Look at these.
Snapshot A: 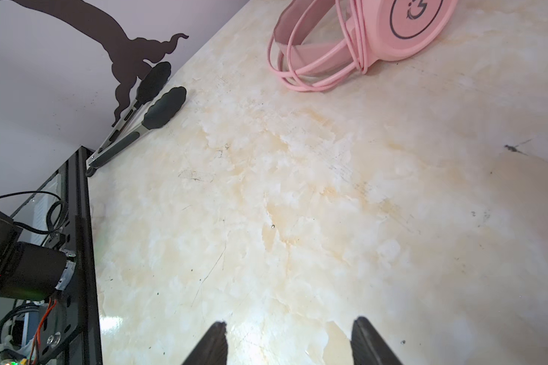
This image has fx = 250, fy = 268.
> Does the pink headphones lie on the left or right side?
right
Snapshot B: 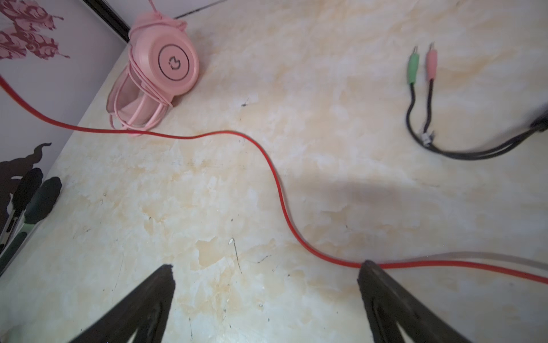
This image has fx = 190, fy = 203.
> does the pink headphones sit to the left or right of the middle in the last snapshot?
left
